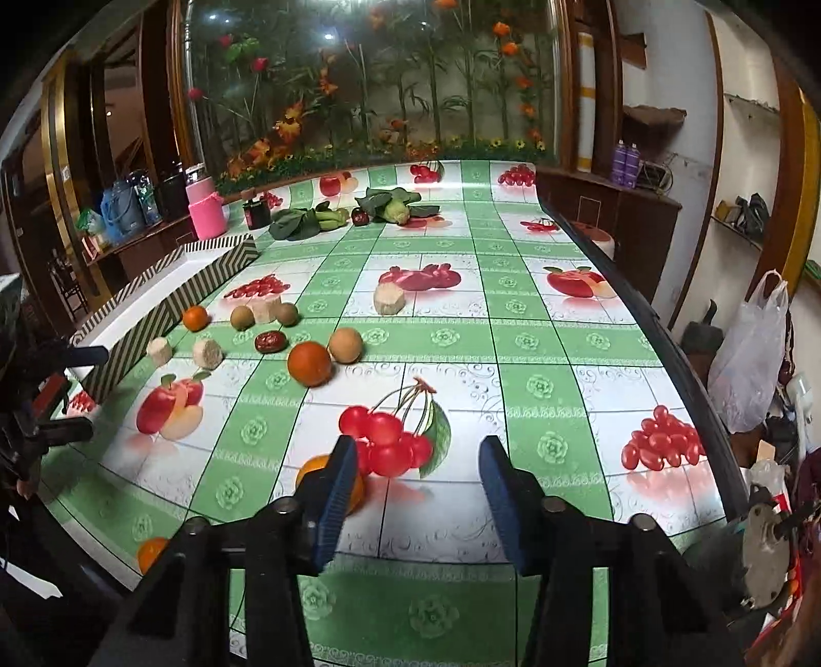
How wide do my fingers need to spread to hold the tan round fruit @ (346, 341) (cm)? 2.9 cm
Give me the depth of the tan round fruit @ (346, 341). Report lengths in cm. 24.9 cm
